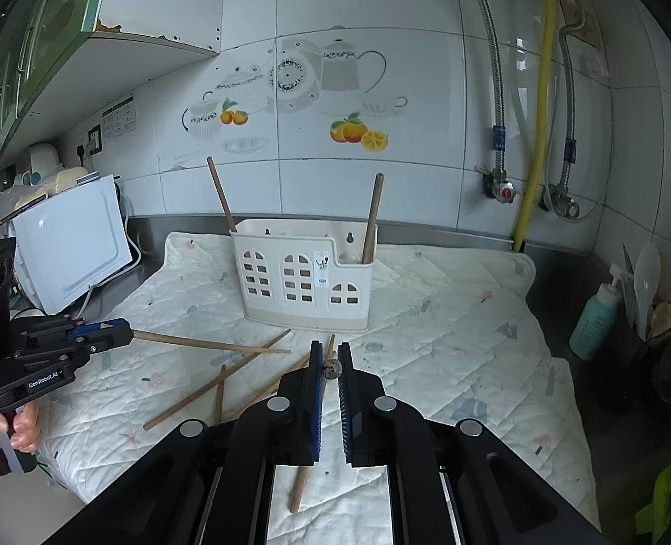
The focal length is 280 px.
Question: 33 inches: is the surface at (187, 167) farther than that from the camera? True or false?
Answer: False.

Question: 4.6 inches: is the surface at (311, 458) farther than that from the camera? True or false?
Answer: False.

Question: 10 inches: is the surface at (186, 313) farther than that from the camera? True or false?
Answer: True.

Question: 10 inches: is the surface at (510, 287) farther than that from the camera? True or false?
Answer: True.

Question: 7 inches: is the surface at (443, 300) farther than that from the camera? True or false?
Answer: True.

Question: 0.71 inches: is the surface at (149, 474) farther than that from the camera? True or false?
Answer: True.

